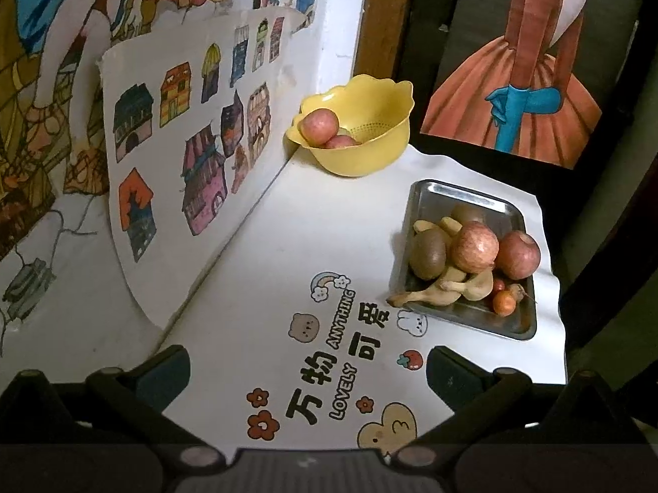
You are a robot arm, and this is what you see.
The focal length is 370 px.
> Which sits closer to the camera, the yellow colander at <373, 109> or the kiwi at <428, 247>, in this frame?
The kiwi.
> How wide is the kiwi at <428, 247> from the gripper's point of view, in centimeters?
4.8 cm.
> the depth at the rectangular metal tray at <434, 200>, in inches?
23.8 in.
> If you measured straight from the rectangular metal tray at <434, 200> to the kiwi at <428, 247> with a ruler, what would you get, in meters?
0.187 m.
